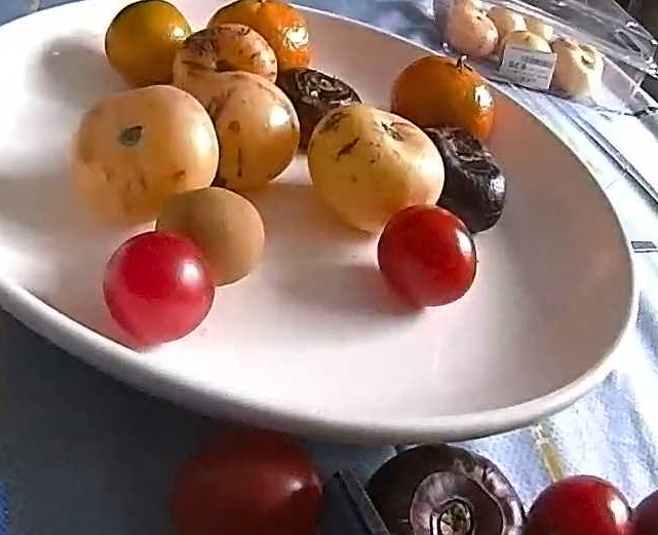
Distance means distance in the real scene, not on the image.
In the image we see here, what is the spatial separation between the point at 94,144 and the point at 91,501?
10.0cm

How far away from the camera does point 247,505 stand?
114mm

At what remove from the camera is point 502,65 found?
0.423 meters

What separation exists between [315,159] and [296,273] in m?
0.039

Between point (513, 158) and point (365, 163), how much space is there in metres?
0.110

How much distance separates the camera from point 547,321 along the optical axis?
0.666ft

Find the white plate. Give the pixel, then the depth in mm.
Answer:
(365, 382), 169 mm

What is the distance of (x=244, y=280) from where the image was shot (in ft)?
0.610

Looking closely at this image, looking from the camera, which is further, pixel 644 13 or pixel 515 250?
pixel 644 13

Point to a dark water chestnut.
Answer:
(453,511)

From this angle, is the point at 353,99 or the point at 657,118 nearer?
the point at 353,99

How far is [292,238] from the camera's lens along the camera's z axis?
207 mm

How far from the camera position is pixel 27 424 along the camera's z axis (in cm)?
13.6

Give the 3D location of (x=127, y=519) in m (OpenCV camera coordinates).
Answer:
(-0.043, 0.057, 0.129)

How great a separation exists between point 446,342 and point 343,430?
8.1 cm

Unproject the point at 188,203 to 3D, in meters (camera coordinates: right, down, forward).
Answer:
(-0.037, -0.017, 0.164)

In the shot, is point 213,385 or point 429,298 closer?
point 213,385

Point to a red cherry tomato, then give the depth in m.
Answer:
[245, 497], 0.115 m

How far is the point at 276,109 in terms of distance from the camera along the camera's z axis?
0.205 m

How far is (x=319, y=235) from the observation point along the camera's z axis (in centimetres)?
21.2
